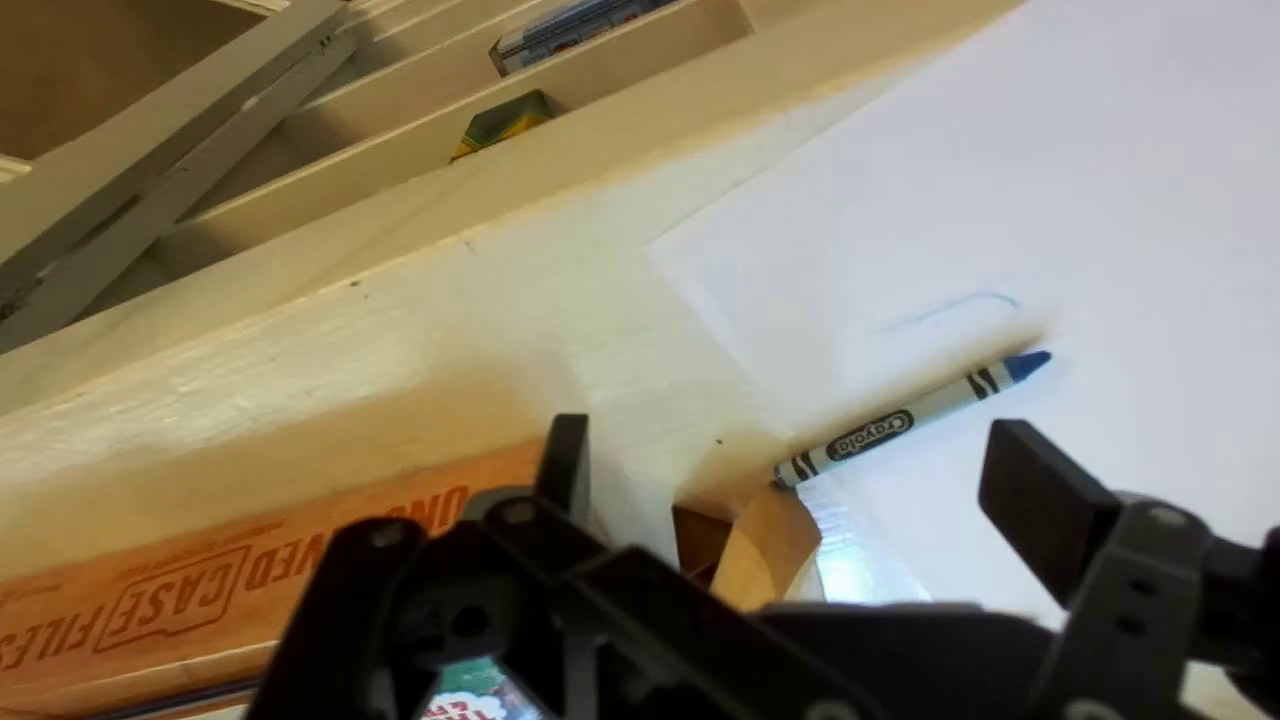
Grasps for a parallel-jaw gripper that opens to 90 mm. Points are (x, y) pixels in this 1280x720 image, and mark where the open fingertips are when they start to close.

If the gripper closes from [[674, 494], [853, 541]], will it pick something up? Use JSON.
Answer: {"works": true}

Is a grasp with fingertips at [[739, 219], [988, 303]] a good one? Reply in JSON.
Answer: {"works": false, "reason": "misses"}

